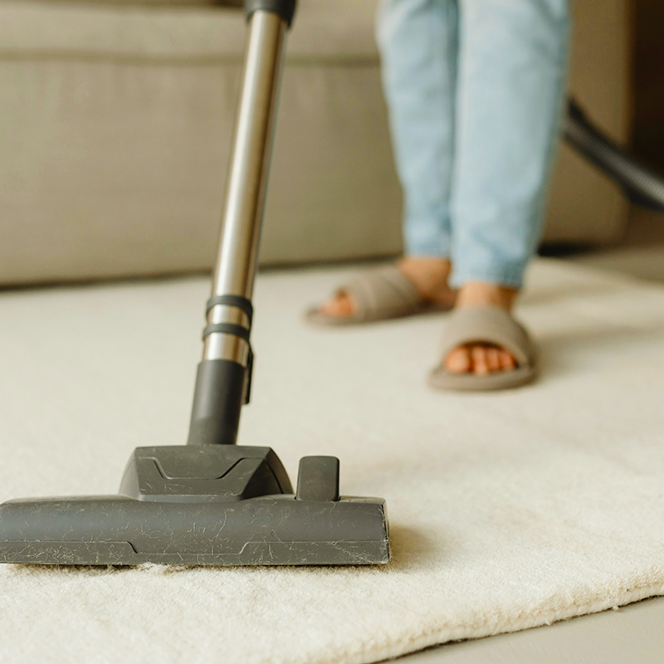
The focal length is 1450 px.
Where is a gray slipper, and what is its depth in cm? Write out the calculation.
Position in the image: (378, 299)
Edges: (307, 312), (449, 308)
Size in pixels = √((449 - 307)² + (312 - 308)²) = 142 px
Physical size ≈ 19.2 cm
Distance from the camera = focal length · physical size / size in pixels = 1450 · 19.2 / 142 = 196.1 cm
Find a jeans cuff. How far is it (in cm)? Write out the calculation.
Position in the image: (489, 275)
Edges: (449, 275), (524, 275)
Size in pixels = 524 - 449 = 75 px
Physical size ≈ 9.1 cm
Distance from the camera = focal length · physical size / size in pixels = 1450 · 9.1 / 75 = 175.9 cm
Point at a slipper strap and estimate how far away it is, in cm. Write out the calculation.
Position in the image: (488, 332)
Edges: (446, 323), (534, 344)
Size in pixels = √((534 - 446)² + (344 - 323)²) = 90 px
Physical size ≈ 10.5 cm
Distance from the camera = focal length · physical size / size in pixels = 1450 · 10.5 / 90 = 169.2 cm
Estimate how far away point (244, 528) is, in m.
1.206
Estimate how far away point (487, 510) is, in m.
1.332
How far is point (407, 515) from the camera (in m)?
1.326
